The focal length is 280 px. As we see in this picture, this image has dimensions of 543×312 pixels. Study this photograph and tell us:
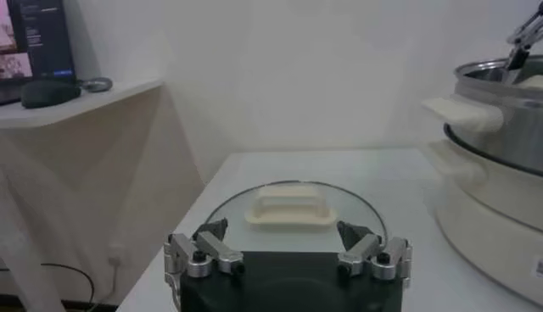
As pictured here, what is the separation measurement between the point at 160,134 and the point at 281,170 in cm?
36.5

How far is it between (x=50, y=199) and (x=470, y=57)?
1.253 meters

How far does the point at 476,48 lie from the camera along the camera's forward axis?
1.840 ft

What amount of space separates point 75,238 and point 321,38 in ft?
3.444

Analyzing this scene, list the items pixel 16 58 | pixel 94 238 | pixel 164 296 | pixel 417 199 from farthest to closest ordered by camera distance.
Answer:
pixel 94 238, pixel 16 58, pixel 417 199, pixel 164 296

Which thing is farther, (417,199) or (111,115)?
(111,115)

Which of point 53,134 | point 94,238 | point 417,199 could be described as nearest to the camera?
point 417,199

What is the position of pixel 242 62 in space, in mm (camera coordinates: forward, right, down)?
(644, -70, -219)

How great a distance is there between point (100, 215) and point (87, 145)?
256mm

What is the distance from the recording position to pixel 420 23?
558 mm

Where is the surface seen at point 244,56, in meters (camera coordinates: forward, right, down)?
(0.638, -0.064, -0.230)

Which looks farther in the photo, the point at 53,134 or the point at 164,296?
the point at 53,134

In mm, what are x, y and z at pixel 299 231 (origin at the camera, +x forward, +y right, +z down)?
(414, 39, 111)

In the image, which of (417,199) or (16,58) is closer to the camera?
(417,199)

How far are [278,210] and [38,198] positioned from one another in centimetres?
95.4

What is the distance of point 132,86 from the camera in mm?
617

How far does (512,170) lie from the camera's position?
0.249 meters

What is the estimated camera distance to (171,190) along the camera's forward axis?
82.6cm

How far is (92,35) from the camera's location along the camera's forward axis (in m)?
0.673

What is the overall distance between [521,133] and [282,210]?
0.926ft

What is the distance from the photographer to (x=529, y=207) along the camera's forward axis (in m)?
0.253

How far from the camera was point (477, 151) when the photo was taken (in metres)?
0.283

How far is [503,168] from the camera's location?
0.257 metres
